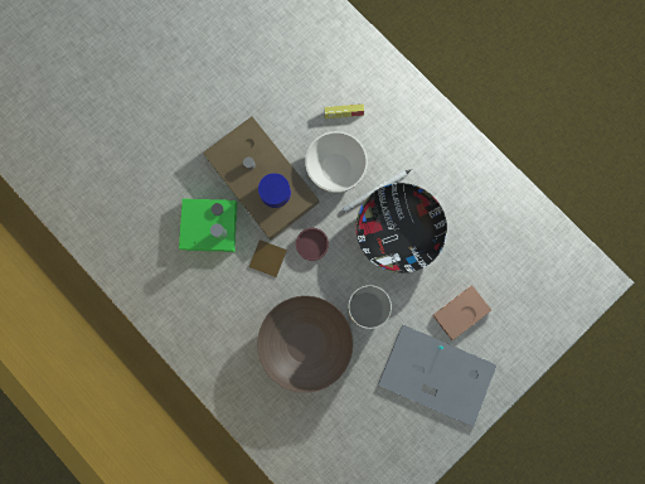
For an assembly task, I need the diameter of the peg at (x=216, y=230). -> about 0.022 m
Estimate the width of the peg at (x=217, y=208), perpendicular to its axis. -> about 0.021 m
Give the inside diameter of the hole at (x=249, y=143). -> about 0.017 m
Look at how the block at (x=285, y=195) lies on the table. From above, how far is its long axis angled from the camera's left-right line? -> about 52°
